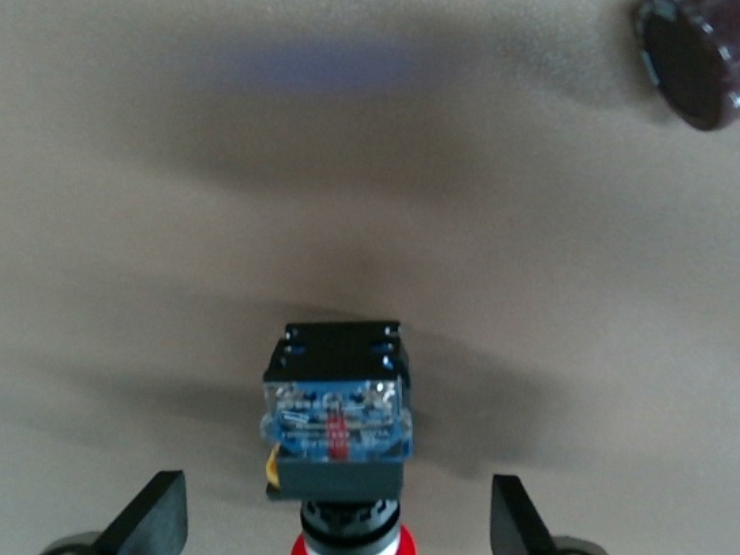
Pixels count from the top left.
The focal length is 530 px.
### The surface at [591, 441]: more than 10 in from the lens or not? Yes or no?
no

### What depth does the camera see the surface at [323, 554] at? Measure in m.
0.143 m.

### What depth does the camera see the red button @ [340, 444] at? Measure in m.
The camera is 0.127 m from the red button @ [340, 444].

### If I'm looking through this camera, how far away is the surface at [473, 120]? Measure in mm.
Maybe 121 mm.

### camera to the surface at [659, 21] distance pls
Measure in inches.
3.9 in.

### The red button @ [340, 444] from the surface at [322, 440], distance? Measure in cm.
That's roughly 0.4 cm.

